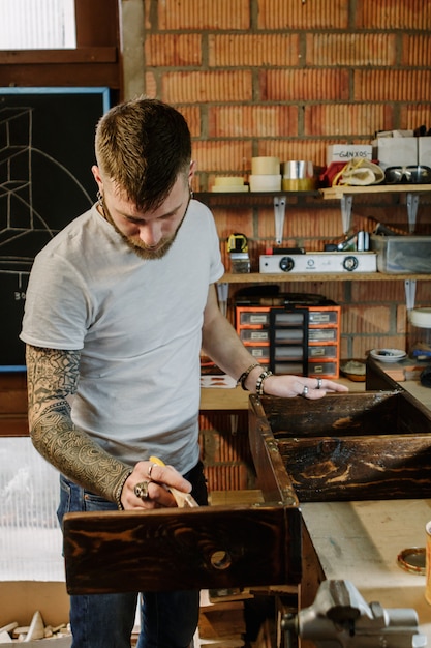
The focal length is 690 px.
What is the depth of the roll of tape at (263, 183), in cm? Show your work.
Opposite edges: (249, 183), (281, 183)
True size: about 13.5 cm
Size in the image = 281 - 249 = 32 px
Distance from the camera = focal length * true size / size in the image = 690 * 13.5 / 32 = 291.1 cm
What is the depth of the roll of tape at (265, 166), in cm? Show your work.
Opposite edges: (251, 166), (280, 166)
True size: about 12.1 cm
Size in the image = 280 - 251 = 29 px
Distance from the camera = focal length * true size / size in the image = 690 * 12.1 / 29 = 287.9 cm
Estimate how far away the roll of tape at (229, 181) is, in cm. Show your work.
Opposite edges: (214, 181), (244, 181)
True size: about 12.5 cm
Size in the image = 244 - 214 = 30 px
Distance from the camera = focal length * true size / size in the image = 690 * 12.5 / 30 = 287.5 cm
